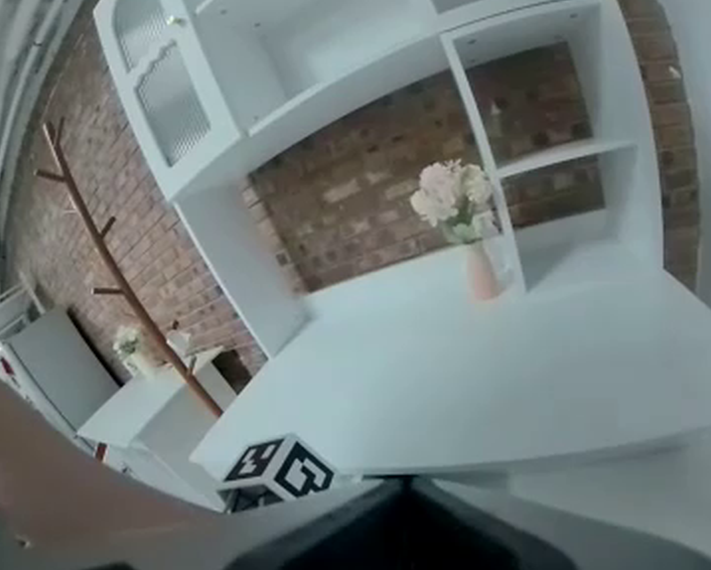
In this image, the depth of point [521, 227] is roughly 74cm.
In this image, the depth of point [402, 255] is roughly 92cm.
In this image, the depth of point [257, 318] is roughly 86cm.
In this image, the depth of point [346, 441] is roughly 42cm.
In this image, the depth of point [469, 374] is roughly 43cm.
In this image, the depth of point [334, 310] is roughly 98cm.
